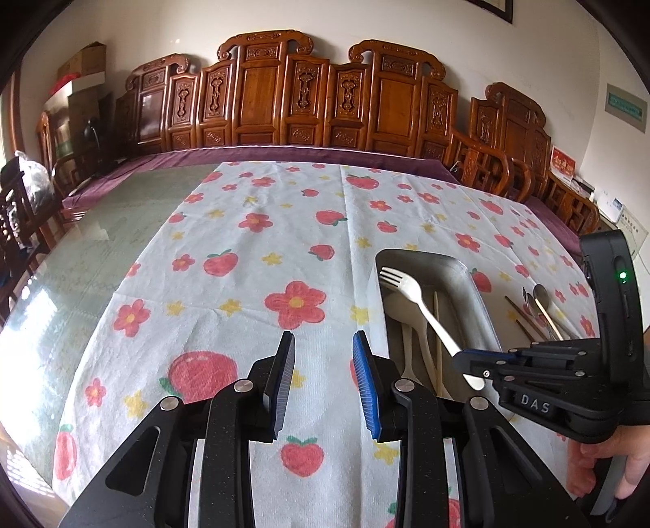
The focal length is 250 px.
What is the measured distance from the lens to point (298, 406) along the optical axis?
0.199m

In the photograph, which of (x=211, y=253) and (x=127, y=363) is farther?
(x=211, y=253)

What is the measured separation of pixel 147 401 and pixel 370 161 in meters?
1.116

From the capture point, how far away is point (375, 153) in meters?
1.114

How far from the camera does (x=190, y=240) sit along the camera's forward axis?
35.5cm

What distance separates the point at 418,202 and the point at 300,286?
13.96 inches

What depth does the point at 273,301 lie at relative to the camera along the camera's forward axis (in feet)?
0.928

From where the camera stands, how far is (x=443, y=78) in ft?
2.971

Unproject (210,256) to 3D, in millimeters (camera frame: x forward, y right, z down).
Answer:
(331, -164, -28)

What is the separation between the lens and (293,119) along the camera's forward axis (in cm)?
108.0

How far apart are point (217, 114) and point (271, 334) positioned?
1330mm

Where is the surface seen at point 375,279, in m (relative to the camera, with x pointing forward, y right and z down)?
(0.241, 0.050, 0.003)

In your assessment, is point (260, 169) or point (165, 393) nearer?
point (165, 393)

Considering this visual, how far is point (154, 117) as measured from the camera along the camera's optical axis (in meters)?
1.016

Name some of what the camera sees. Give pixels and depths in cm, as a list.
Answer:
- flowered cloth (260, 260): 33.2 cm

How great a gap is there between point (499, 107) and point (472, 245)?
4.288ft

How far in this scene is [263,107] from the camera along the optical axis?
3.432 feet
